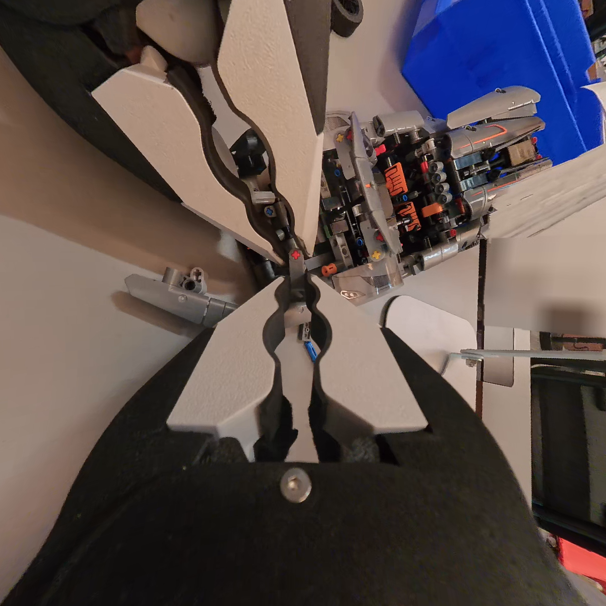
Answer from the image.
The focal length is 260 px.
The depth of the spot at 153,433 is 6.1 cm.
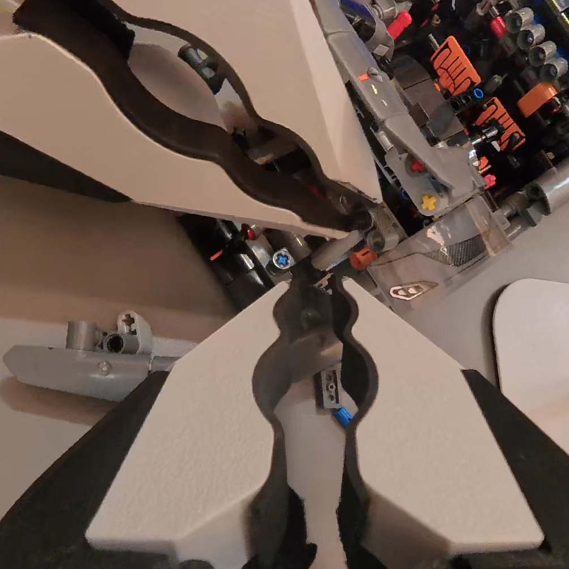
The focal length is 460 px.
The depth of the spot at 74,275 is 16.1 cm.
